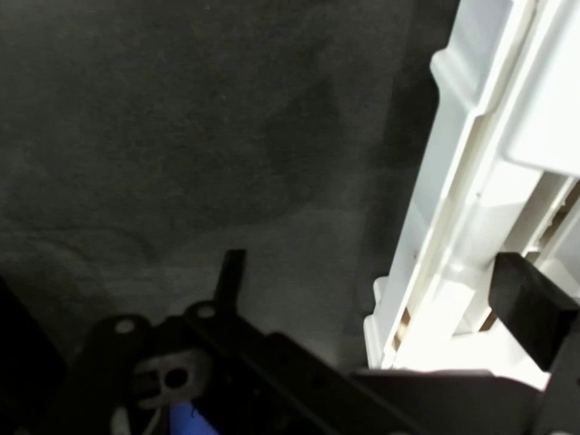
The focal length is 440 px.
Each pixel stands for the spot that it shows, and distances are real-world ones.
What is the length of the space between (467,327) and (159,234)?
0.473 ft

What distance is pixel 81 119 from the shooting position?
16.2cm

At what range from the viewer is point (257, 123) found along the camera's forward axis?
0.169 meters

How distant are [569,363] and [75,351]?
0.277 meters

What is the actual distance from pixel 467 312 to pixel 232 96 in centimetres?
12.6

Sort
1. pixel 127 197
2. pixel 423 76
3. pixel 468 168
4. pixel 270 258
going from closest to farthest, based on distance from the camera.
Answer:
pixel 468 168 < pixel 423 76 < pixel 127 197 < pixel 270 258

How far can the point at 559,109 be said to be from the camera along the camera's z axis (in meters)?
0.102

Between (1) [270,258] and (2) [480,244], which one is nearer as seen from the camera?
(2) [480,244]

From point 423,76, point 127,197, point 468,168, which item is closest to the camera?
point 468,168

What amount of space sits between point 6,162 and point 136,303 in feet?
0.344

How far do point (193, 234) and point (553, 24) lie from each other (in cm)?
16.2

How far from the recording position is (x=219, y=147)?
0.176 m

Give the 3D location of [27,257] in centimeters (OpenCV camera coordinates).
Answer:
(-12.7, 1.9, 21.3)

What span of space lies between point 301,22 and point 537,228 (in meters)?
0.103

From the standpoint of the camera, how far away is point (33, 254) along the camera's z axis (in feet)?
0.695

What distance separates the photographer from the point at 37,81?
151mm

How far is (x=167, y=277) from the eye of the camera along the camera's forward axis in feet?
0.762

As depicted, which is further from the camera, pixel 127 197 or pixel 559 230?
pixel 127 197

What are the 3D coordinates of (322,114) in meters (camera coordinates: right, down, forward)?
(0.012, -0.039, 0.168)

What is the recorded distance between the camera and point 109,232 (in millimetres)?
205

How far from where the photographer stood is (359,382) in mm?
88

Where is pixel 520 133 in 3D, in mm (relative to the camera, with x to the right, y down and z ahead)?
(56, -20, 107)
